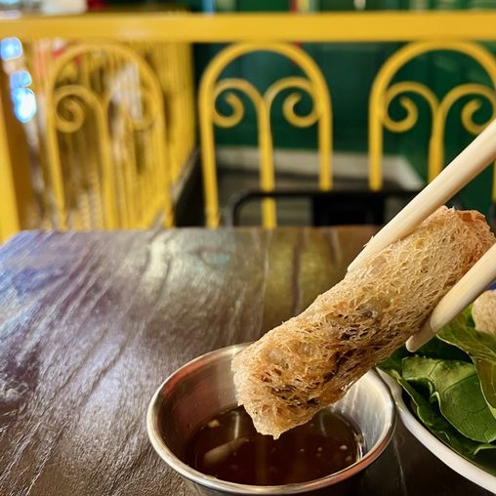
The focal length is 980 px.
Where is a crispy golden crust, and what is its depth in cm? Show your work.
Pixel: (355, 321)
Edges: (248, 411), (482, 218)
Size in pixels = √((482 − 248)² + (411 − 218)²) = 303 px
True size ≈ 8.0 cm
Distance = focal length × true size ÷ size in pixels = 980 × 8.0 ÷ 303 = 25.9 cm
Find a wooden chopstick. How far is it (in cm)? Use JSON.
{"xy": [468, 162], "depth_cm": 24.7}
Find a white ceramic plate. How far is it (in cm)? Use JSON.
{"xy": [466, 464], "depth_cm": 25.7}
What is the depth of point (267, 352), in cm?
25.8
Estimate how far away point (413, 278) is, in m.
0.259
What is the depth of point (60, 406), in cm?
33.6
